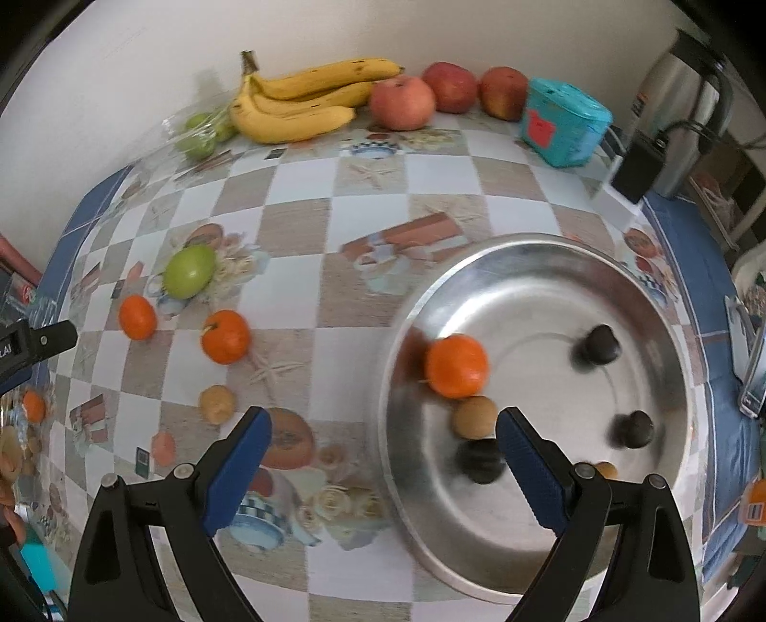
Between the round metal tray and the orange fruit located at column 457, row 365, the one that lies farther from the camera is the round metal tray.
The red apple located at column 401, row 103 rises 2.2 in from the work surface.
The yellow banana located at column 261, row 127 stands 2.0 in high.
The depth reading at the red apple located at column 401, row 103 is 9.4 in.
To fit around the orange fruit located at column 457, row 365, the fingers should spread 1.4 in.
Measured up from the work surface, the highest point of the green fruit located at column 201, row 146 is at 1.6 in.
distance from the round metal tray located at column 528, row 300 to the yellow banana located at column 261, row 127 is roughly 13.4 in
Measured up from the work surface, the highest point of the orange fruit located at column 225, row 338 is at 1.1 in.
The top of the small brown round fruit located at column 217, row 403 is 0.8 in above the work surface.
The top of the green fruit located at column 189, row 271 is 1.3 in above the work surface.
